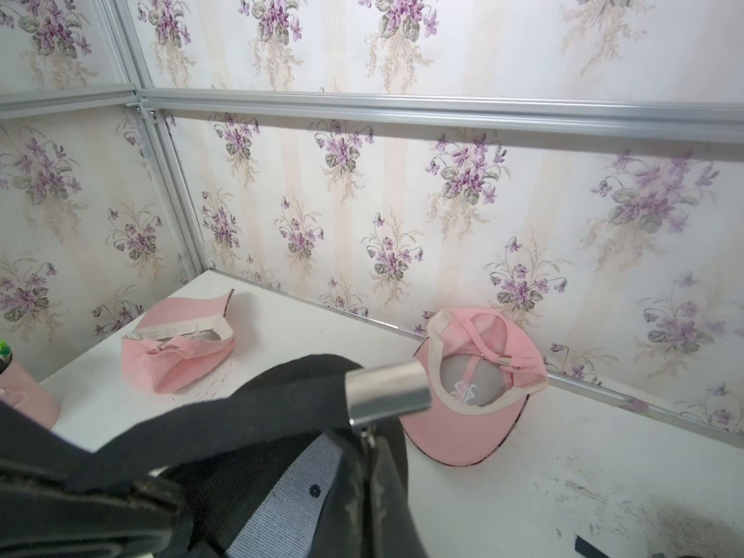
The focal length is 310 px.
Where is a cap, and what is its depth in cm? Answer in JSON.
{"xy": [481, 361], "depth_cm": 54.1}
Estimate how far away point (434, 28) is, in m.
0.414
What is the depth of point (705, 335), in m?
0.446
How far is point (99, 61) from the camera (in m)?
0.579
